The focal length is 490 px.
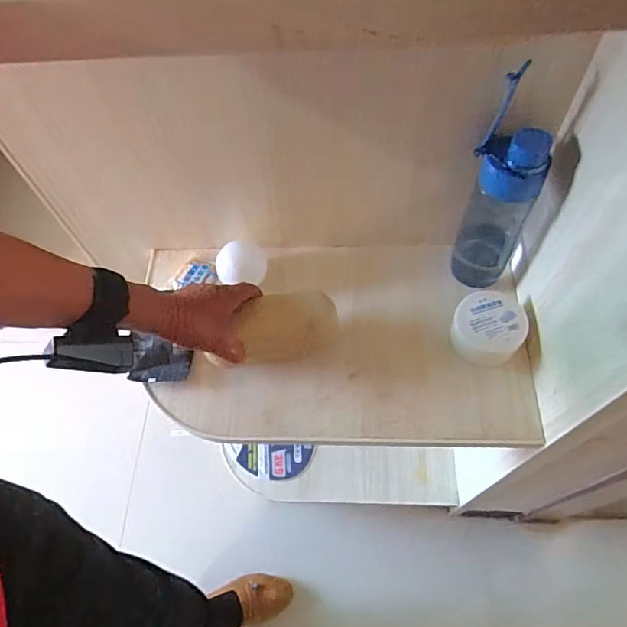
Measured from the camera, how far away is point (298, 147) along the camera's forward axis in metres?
0.56

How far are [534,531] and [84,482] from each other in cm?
96.2

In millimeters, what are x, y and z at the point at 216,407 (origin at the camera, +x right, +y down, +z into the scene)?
(-118, 115, 594)

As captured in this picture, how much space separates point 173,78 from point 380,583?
1.02 meters

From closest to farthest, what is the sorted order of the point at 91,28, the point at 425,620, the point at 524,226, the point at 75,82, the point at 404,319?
1. the point at 91,28
2. the point at 75,82
3. the point at 524,226
4. the point at 404,319
5. the point at 425,620

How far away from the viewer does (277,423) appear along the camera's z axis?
57.9 centimetres

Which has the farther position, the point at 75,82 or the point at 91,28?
the point at 75,82

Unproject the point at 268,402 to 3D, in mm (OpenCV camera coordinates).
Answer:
(-55, 108, 594)

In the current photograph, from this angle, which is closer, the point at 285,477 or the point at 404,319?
the point at 404,319

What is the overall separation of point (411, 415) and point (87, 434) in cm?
79.4

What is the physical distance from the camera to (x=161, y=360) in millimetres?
615

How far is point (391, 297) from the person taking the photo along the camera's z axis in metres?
0.66

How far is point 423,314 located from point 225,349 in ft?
0.88

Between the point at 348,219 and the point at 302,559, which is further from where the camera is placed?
the point at 302,559

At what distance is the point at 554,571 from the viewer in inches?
38.87

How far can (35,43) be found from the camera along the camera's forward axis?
0.498 ft

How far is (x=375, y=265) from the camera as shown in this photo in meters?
0.68

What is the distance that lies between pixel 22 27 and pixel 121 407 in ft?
3.38

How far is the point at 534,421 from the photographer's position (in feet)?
1.76

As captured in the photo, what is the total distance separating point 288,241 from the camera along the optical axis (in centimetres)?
70.6

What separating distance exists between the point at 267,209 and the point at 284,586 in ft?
2.52

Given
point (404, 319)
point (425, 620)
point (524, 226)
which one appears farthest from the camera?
point (425, 620)

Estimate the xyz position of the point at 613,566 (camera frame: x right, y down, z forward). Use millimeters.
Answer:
(592, 499, 965)
